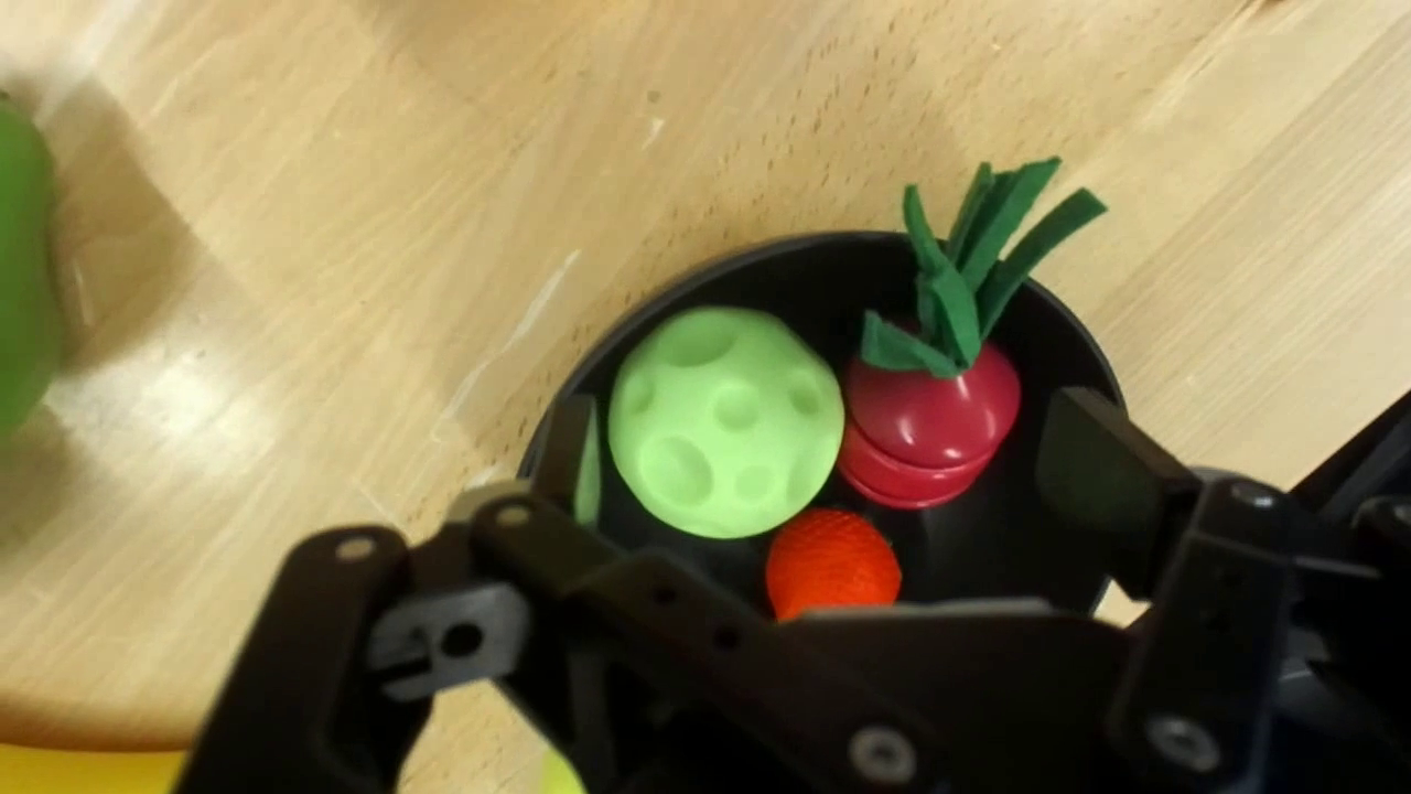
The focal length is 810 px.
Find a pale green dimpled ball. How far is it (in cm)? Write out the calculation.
Location: (723, 424)
Opposite edges: (641, 506), (804, 343)
Size in the image = √((804 − 641)² + (506 − 343)²) = 231 px
Actual size ≈ 6.2 cm
Depth = focal length × actual size / size in the image = 810 × 6.2 / 231 = 21.7 cm
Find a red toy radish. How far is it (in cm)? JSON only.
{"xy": [937, 412], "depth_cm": 21.2}
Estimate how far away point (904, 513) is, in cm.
28.2
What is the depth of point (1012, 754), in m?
0.074
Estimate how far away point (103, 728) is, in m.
0.283
